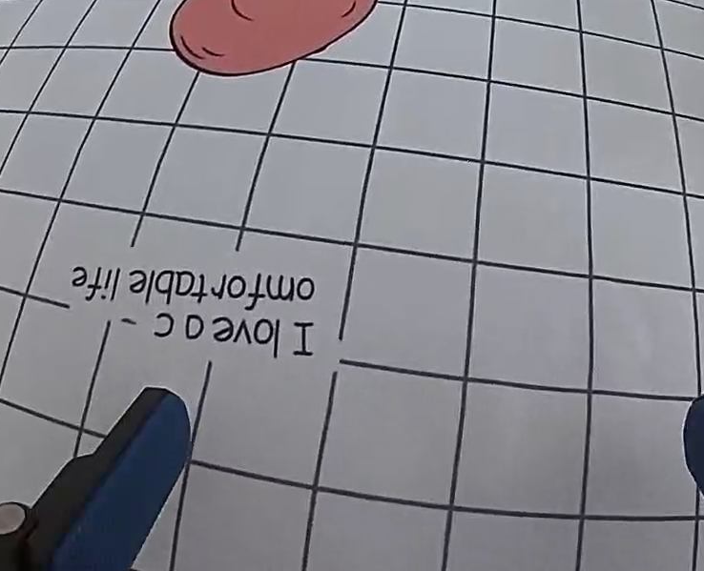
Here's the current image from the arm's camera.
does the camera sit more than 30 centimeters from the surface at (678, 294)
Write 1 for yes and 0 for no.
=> 0
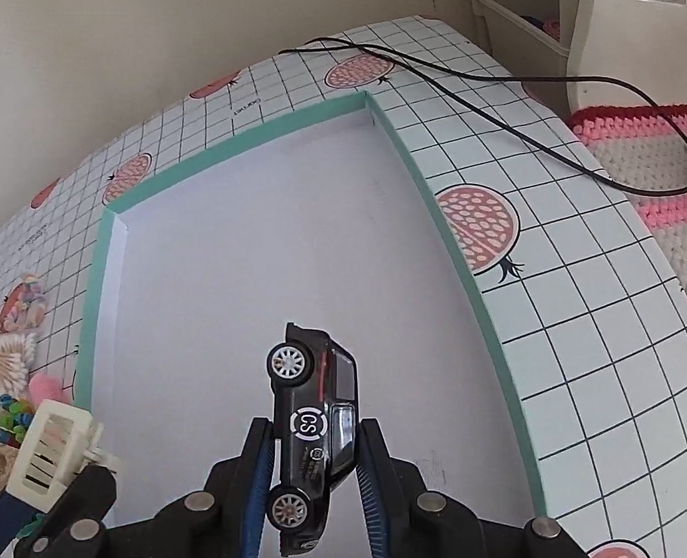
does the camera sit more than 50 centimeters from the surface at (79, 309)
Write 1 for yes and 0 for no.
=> 0
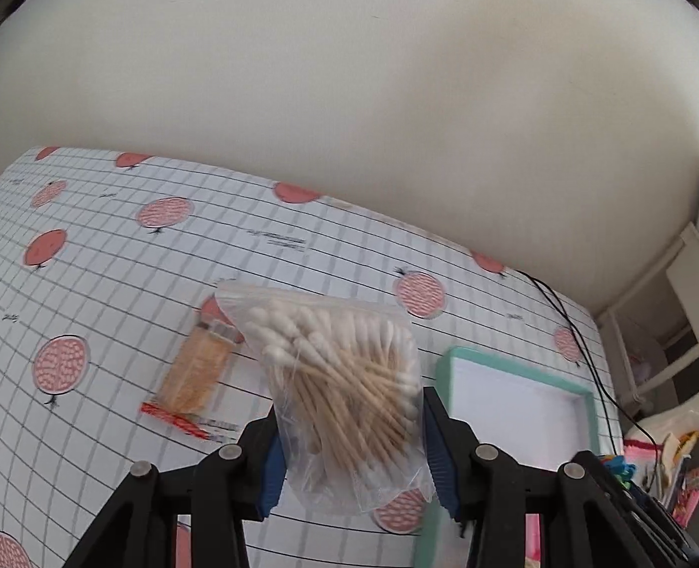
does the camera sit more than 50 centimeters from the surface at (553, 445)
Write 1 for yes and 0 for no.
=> 0
